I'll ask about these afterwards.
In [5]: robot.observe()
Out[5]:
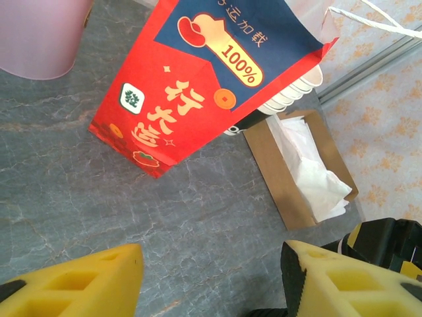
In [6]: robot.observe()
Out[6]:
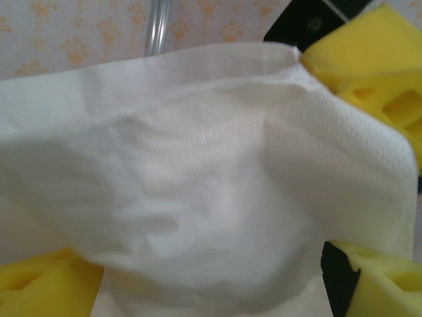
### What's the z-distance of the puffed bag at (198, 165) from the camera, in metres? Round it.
0.08 m

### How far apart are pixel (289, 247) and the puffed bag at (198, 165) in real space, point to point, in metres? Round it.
0.05 m

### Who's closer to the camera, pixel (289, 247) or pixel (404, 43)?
pixel (404, 43)

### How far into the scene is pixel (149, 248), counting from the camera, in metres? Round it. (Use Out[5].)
0.32 m

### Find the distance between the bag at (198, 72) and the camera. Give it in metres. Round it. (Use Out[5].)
0.22 m

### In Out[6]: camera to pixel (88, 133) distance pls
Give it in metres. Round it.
0.06 m

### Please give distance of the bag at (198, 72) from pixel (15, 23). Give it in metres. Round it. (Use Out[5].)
0.19 m

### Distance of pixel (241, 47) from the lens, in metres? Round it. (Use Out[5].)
0.19 m

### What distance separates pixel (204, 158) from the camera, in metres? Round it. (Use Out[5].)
0.43 m

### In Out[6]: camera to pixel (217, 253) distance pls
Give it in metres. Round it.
0.08 m

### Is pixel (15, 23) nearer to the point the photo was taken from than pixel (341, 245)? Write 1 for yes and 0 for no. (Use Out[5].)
1

